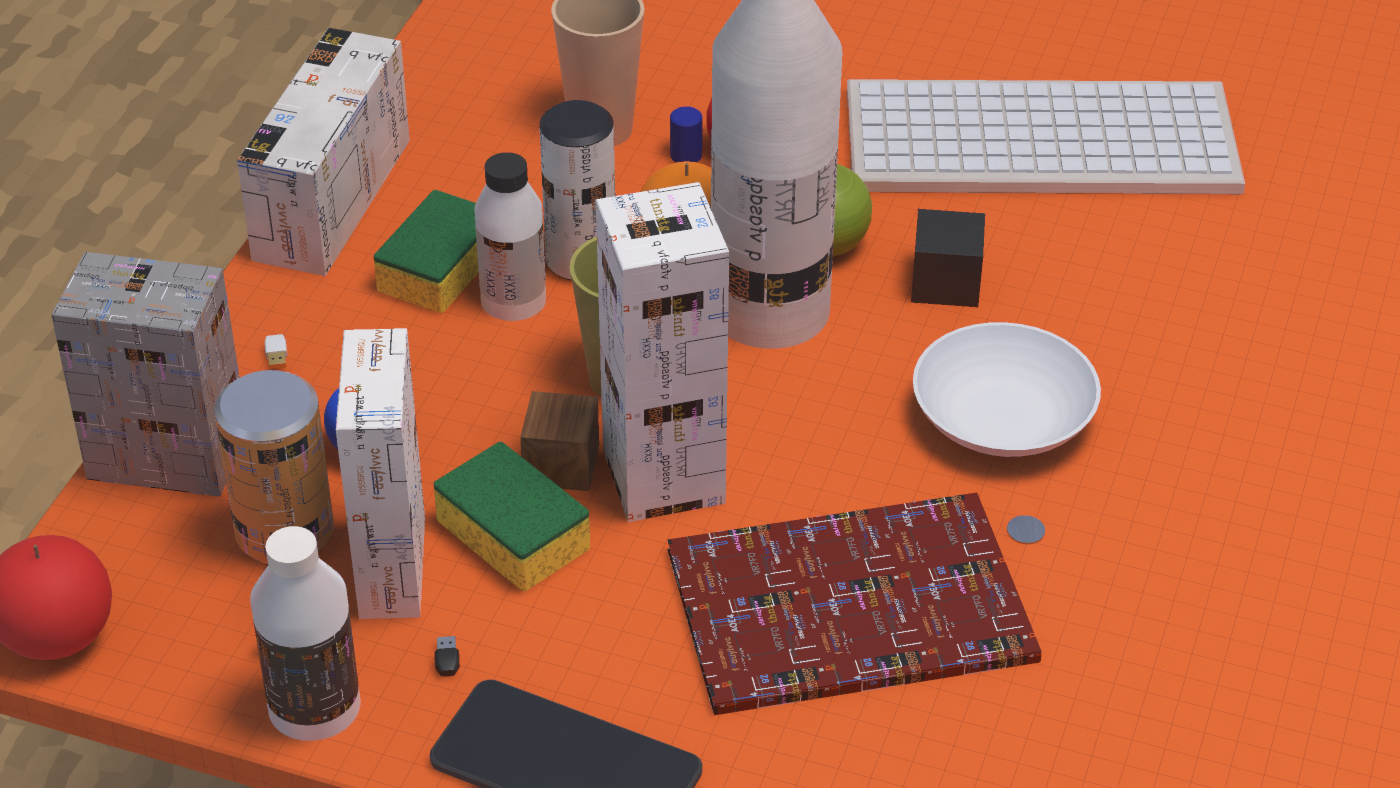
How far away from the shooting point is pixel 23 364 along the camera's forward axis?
3.01 metres

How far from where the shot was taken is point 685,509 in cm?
182.8

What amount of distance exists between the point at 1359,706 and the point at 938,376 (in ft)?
1.25

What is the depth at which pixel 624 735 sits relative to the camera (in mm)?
1677

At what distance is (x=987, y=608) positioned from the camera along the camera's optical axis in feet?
5.75

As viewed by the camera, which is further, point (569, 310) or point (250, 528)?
point (569, 310)

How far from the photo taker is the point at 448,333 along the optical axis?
6.433ft

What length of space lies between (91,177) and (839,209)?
5.028 ft

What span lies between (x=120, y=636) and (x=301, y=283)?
358 mm

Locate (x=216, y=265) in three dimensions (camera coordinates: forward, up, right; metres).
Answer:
(3.138, 0.149, -0.562)

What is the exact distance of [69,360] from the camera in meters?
1.77

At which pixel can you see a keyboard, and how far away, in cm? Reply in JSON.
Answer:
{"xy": [1043, 137], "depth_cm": 210.4}

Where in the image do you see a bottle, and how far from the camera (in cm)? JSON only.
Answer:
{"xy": [510, 241], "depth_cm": 191.9}

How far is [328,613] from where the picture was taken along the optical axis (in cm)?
161.9

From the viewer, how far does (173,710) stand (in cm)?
170.1

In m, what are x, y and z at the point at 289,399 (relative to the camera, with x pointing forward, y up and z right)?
(1.732, -0.004, -0.263)

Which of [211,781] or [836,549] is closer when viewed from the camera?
[836,549]

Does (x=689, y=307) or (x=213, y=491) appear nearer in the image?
(x=689, y=307)

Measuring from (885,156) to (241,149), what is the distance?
1401 mm
